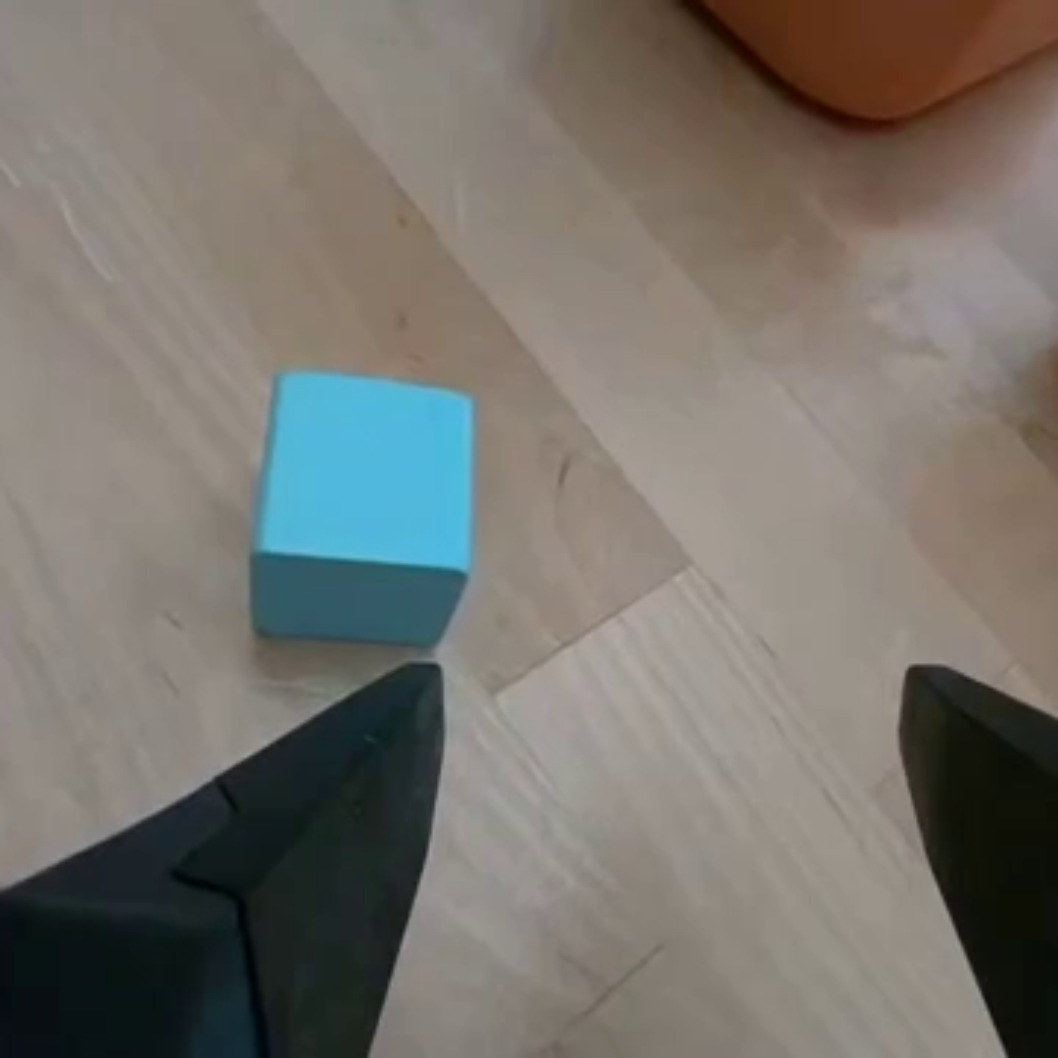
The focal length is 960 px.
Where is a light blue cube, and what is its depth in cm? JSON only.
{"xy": [362, 506], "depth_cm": 13.2}
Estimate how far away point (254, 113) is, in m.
0.199
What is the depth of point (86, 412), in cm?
15.8
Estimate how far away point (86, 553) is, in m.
0.147
